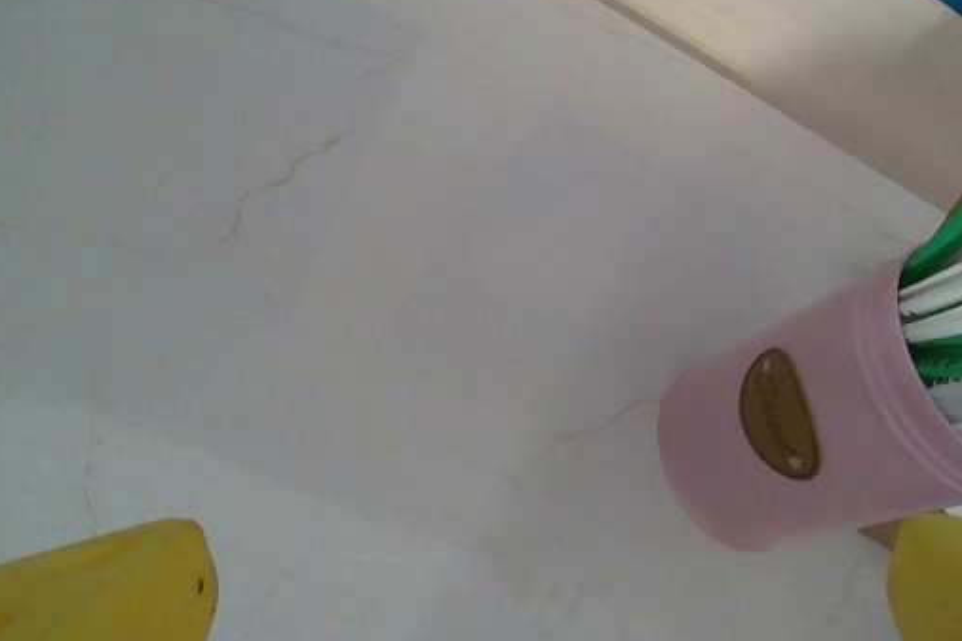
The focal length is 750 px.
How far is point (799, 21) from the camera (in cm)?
54.3
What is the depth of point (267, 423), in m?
0.307
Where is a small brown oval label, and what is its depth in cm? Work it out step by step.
Location: (776, 419)
Endpoints: (756, 359), (796, 478)
Span in pixels = √((796 − 756)² + (478 − 359)²) = 126 px
Actual span ≈ 5.4 cm
Distance = focal length × actual span / span in pixels = 750 × 5.4 / 126 = 32.1 cm
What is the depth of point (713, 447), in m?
0.357
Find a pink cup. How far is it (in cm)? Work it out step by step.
Location: (839, 444)
Endpoints: (773, 326), (878, 523)
Span in pixels = √((878 − 773)² + (523 − 326)²) = 223 px
Actual span ≈ 9.4 cm
Distance = focal length × actual span / span in pixels = 750 × 9.4 / 223 = 31.6 cm
